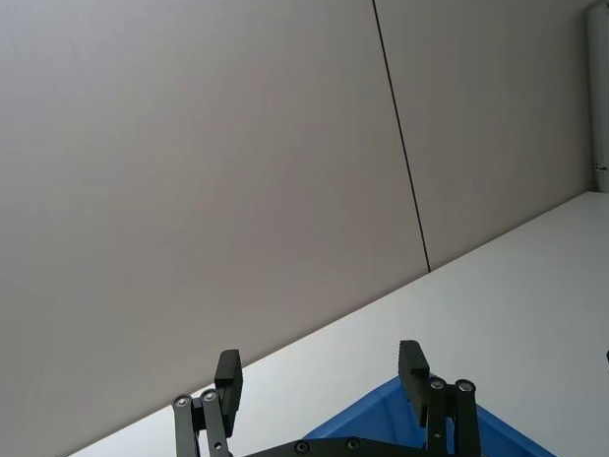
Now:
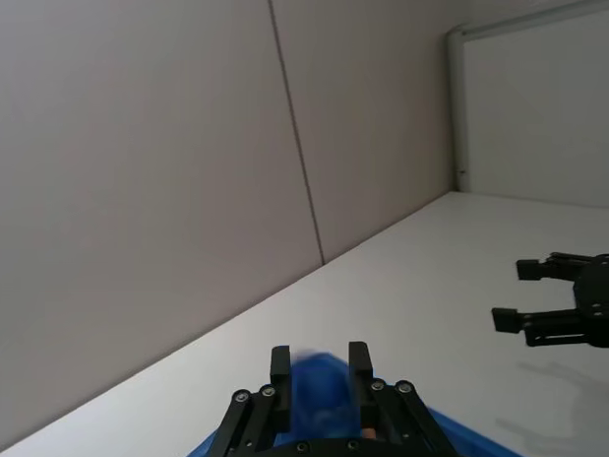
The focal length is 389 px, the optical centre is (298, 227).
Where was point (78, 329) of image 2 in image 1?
[196, 322]
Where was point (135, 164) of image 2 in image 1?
[245, 175]
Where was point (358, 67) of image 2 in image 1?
[471, 61]
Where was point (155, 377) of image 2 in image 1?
[261, 372]
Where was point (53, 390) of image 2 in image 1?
[176, 373]
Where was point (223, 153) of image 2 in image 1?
[326, 160]
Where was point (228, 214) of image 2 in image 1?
[331, 219]
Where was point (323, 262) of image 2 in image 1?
[429, 269]
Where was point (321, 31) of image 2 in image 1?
[428, 27]
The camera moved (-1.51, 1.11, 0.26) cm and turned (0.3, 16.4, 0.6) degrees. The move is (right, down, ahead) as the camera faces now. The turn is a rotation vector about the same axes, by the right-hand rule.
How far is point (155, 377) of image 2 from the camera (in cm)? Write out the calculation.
In image 1: (261, 372)
Lens distortion: small
Corrected for the turn = (261, 372) rotated by (-0.3, -16.4, -0.6) degrees = (144, 386)
Parallax in x = 144 - 155 = -11 px
Pixels from centre = 144 - 298 = -154 px
Depth = (focal length × move right - pixels from centre × move ahead) / parallax = (389 × (-1.51) - (-154) × 0.26) / (-11) = (-587.39 - (-40.04)) / (-11) = -547.35 / (-11) = 49.8 cm
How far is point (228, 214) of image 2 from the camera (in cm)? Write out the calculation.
In image 1: (331, 219)
Lens distortion: small
Corrected for the turn = (331, 219) rotated by (-0.3, -16.4, -0.6) degrees = (218, 221)
Parallax in x = 218 - 228 = -10 px
Pixels from centre = 218 - 298 = -80 px
Depth = (focal length × move right - pixels from centre × move ahead) / parallax = (389 × (-1.51) - (-80) × 0.26) / (-10) = (-587.39 - (-20.8)) / (-10) = -566.59 / (-10) = 56.7 cm
